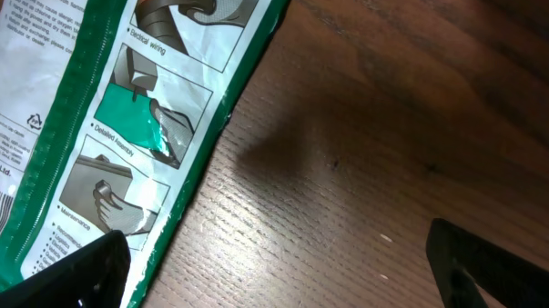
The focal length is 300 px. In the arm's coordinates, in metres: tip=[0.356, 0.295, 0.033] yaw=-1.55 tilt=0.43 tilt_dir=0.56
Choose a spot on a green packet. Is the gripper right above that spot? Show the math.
Green packet: at (124, 58)
Where the gripper would land: (291, 213)
Offset right in the image ≈ -0.073 m
Offset up in the image ≈ 0.071 m
Image right, in the arm's axes = (cos(yaw), sin(yaw)) = (cos(-1.55), sin(-1.55)) = (0.021, -1.000)
Image up, in the arm's axes = (-sin(yaw), cos(yaw)) = (1.000, 0.021)
Move = offset right * image right + offset up * image up = -0.073 * (0.021, -1.000) + 0.071 * (1.000, 0.021) = (0.069, 0.074) m
Target = tip + move = (0.356, 0.295) + (0.069, 0.074) = (0.425, 0.369) m
Distance to move = sqrt(0.069^2 + 0.074^2) = 0.101 m
Lined up (within 0.02 m)? 0.101 >= 0.02, so no
